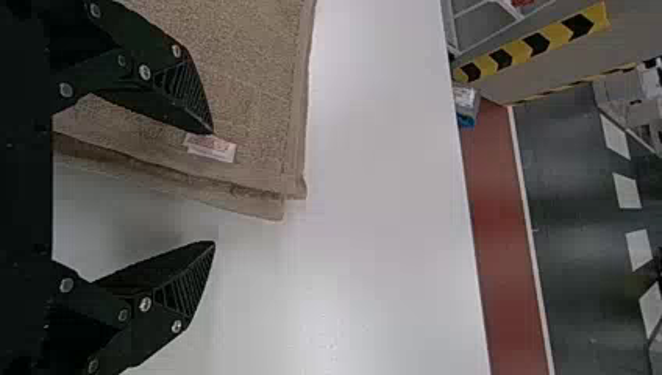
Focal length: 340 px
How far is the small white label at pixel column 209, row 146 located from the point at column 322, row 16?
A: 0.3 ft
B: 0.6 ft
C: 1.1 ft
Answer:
B
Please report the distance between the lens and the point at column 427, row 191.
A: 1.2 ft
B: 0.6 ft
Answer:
A
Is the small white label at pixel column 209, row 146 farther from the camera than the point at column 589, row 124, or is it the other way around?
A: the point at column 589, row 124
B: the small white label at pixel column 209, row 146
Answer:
A
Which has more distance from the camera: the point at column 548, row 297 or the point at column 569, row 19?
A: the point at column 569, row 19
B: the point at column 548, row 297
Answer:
B
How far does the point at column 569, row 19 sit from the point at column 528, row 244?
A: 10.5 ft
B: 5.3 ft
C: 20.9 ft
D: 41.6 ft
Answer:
B
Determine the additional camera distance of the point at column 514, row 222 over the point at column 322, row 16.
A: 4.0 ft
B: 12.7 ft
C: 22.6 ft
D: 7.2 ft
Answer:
D
